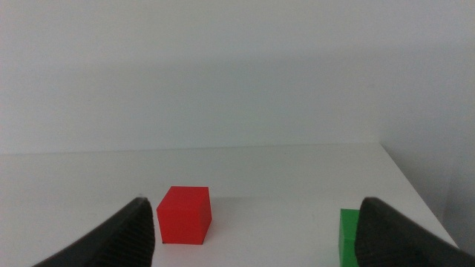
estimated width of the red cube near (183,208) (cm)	6.8
